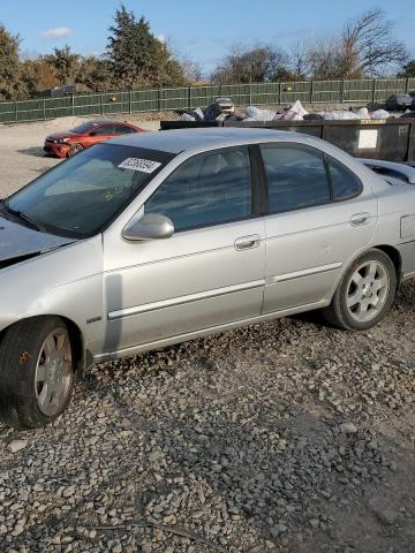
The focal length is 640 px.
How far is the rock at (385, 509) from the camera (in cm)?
295.1
